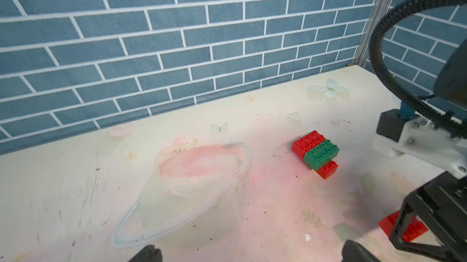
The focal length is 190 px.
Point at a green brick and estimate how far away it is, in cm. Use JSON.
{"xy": [325, 152], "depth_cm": 35.5}
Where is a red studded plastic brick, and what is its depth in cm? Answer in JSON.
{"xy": [313, 138], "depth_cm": 37.8}
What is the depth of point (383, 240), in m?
0.29
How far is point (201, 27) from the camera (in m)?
0.44
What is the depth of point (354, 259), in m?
0.08
